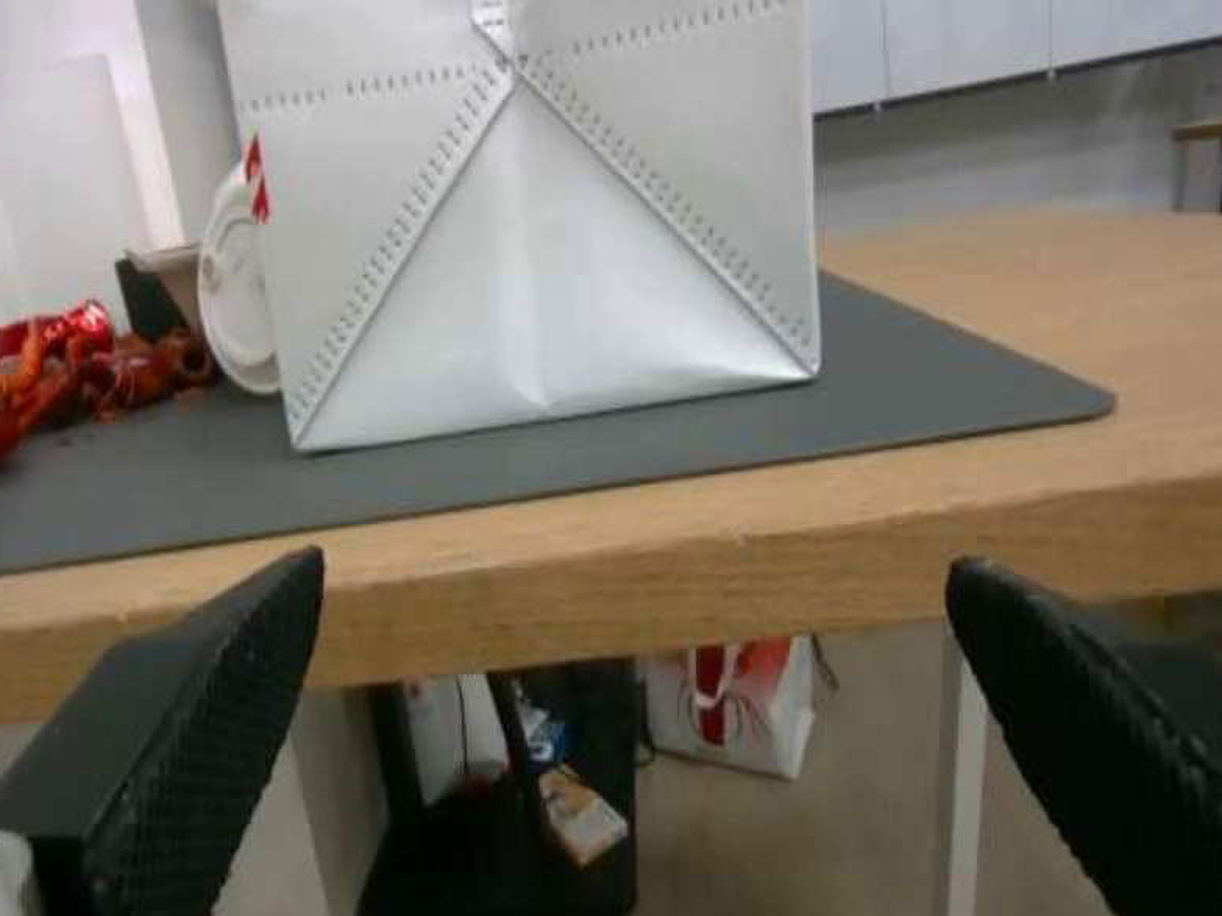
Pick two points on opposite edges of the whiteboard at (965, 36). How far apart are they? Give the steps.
True span ≈ 48.0 cm
Opposite edges: (887, 36), (1049, 36)
Span in pixels = 1049 − 887 = 162 px
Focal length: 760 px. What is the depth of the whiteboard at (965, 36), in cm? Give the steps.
Depth = focal length × true span / span in pixels = 760 × 48.0 / 162 = 225.2 cm
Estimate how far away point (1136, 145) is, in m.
2.602
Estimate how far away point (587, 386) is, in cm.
27.1
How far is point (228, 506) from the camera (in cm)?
24.9
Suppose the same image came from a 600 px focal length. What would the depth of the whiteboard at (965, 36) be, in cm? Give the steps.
Depth = focal length × true span / span in pixels = 600 × 48.0 / 162 = 177.8 cm
